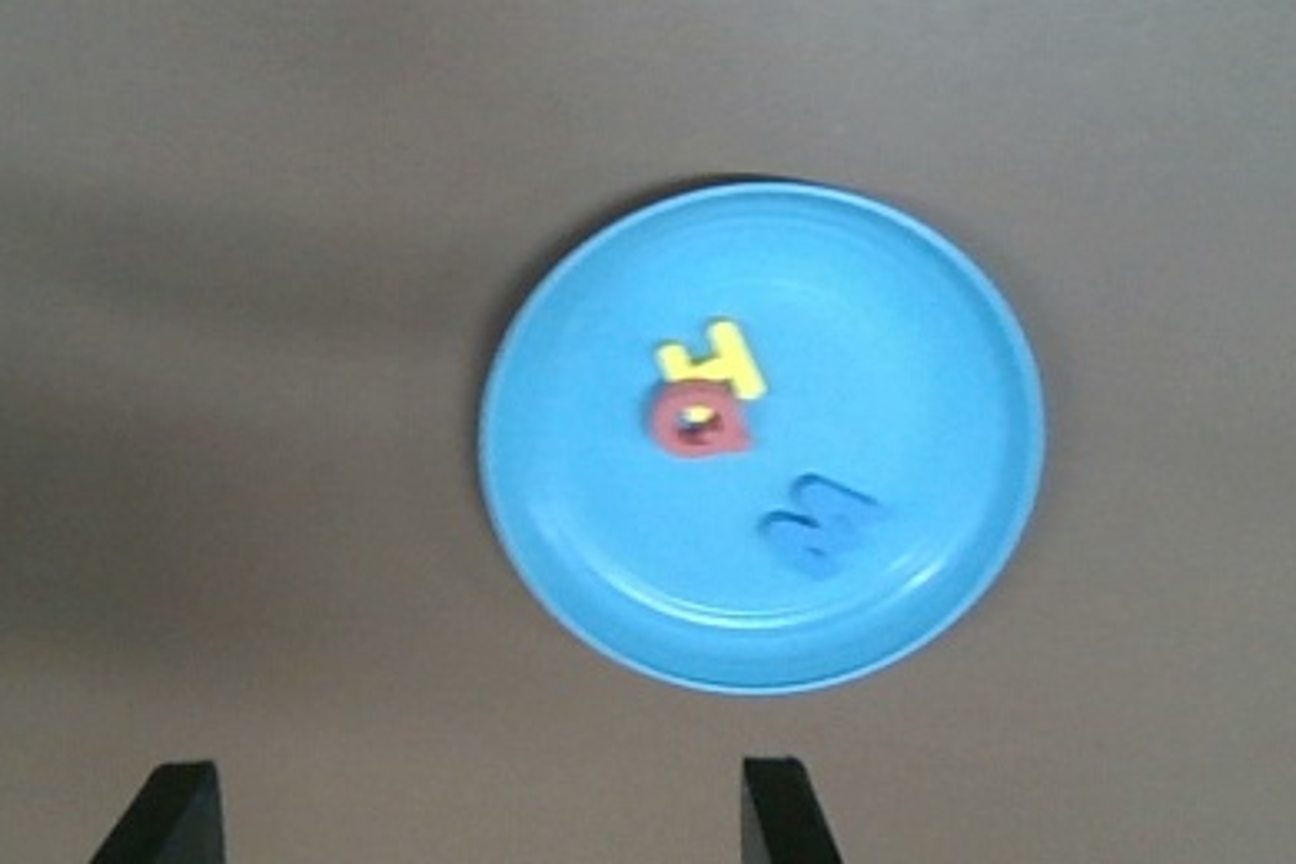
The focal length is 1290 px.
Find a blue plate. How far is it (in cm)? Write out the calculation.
Pixel: (762, 440)
Edge pixels: (483, 438), (1041, 438)
Apparent span = 1041 - 483 = 558 px
Physical span ≈ 19.7 cm
Depth = focal length · physical span / apparent span = 1290 · 19.7 / 558 = 45.5 cm
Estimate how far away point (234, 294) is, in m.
0.476
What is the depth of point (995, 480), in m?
0.467
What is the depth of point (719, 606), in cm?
49.8
